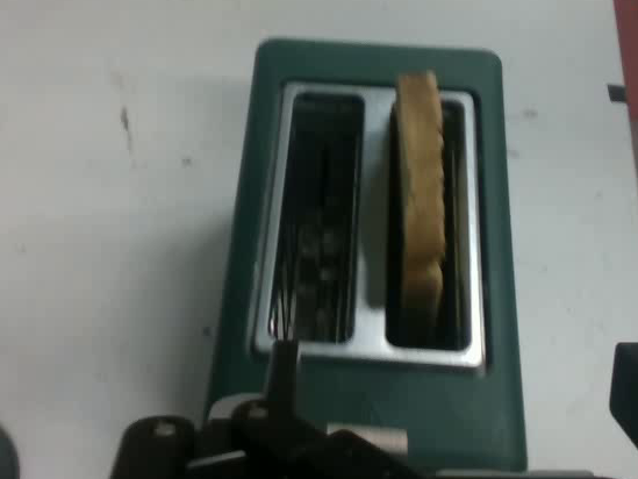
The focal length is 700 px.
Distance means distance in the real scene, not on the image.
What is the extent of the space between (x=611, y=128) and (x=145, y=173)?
0.346 meters

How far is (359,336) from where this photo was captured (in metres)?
0.283

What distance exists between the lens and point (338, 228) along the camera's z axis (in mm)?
398

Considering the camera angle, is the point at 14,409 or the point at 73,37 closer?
the point at 14,409

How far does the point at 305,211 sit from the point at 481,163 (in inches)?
4.59

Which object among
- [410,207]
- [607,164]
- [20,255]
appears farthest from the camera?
[607,164]

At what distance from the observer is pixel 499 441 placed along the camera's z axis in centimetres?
26.6

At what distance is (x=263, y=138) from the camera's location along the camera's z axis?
1.089ft

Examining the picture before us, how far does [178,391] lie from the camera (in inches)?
17.06

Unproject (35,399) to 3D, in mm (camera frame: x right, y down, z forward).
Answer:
(-169, 96, 429)

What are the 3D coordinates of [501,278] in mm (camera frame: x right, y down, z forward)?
(77, 17, 297)

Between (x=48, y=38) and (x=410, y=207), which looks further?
(x=48, y=38)

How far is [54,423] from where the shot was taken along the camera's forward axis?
16.66 inches

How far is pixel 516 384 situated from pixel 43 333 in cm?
30.2

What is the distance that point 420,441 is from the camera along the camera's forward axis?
26.5cm

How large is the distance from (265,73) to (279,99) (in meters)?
0.017

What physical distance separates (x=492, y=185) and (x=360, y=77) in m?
0.085

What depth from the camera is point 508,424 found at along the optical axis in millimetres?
269

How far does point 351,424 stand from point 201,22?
394 millimetres

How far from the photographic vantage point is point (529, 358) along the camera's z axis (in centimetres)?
45.0

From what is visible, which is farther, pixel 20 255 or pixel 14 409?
pixel 20 255

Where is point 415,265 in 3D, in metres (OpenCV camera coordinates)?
(0.038, 0.010, 0.275)

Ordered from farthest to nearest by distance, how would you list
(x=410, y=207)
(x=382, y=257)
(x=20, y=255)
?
(x=20, y=255), (x=382, y=257), (x=410, y=207)
